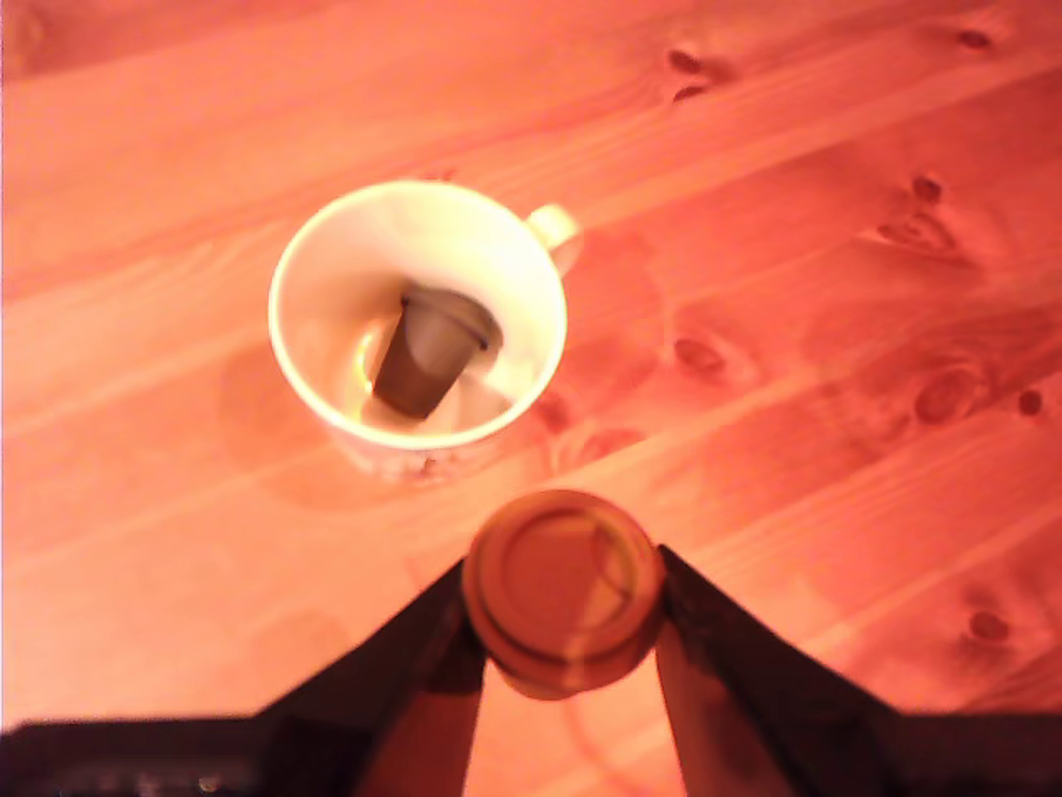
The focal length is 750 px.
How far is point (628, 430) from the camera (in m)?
0.296
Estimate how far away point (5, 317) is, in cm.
27.1
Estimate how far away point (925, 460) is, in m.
0.312
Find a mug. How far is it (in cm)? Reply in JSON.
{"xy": [321, 249], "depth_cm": 22.1}
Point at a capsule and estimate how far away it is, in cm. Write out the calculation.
Location: (566, 586)
Endpoints: (520, 498), (612, 682)
Size in pixels = √((612 − 520)² + (682 − 498)²) = 206 px
Physical size ≈ 2.9 cm
Depth = focal length × physical size / size in pixels = 750 × 2.9 / 206 = 10.6 cm
